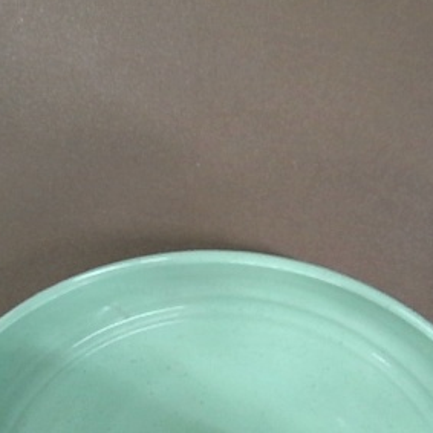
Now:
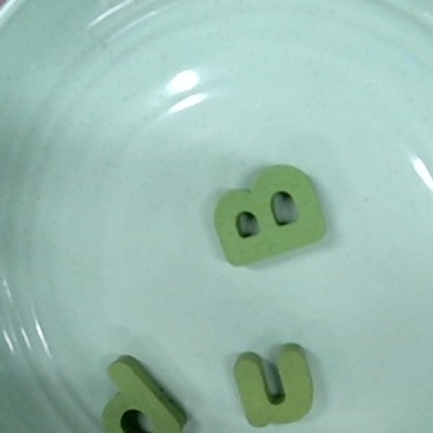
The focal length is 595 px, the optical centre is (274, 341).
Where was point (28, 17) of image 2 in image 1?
[63, 297]
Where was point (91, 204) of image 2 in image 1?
out of view
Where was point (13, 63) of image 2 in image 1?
[35, 326]
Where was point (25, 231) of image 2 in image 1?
out of view
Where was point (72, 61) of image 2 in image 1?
[92, 328]
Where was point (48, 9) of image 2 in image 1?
[84, 294]
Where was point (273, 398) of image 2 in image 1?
out of view
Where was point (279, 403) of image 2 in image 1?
out of view
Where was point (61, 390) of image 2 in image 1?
out of view
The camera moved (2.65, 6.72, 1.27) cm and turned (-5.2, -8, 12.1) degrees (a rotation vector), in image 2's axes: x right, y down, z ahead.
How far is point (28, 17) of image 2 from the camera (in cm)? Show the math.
In image 1: (63, 297)
Lens distortion: small
Corrected for the turn = (63, 297) rotated by (5.2, 8, -12.1) degrees = (141, 281)
Parallax in y = 281 - 17 = 264 px
Pixels from centre = 281 - 341 = -60 px
Depth = (focal length · move down - pixels from centre · move ahead) / parallax = (595 · 6.72 - (-60) · 1.27) / 264 = (3998.4 - (-76.2)) / 264 = 4074.6 / 264 = 15.4 cm
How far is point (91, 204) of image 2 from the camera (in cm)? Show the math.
In image 1: out of view, so can't triangulate
Depth ≈ 18.5 cm
